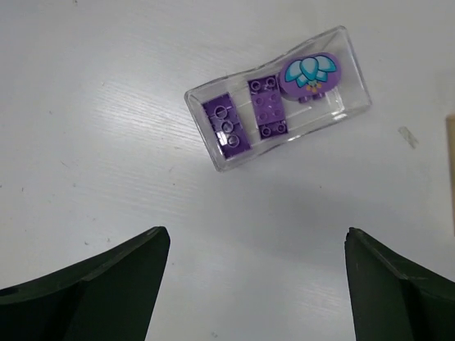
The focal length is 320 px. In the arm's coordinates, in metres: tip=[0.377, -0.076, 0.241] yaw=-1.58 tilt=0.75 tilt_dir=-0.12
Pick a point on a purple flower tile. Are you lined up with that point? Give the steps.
Purple flower tile: pixel (309, 73)
Where the gripper would land if it went straight down: (238, 187)
Gap right in the picture ≈ 0.070 m
Gap up in the picture ≈ 0.119 m
Picture right, in the arm's axes = (cos(yaw), sin(yaw)) = (cos(-1.58), sin(-1.58)) = (-0.009, -1.000)
Picture up, in the arm's axes = (-sin(yaw), cos(yaw)) = (1.000, -0.009)
Move = gap right × picture right + gap up × picture up = 0.070 × (-0.009, -1.000) + 0.119 × (1.000, -0.009) = (0.118, -0.071) m
Goal = tip + move = (0.377, -0.076) + (0.118, -0.071) = (0.495, -0.147) m
Distance to move = √(0.118² + (-0.071)²) = 0.138 m
Lined up (within 0.02 m)? 0.138 ≥ 0.02, so no
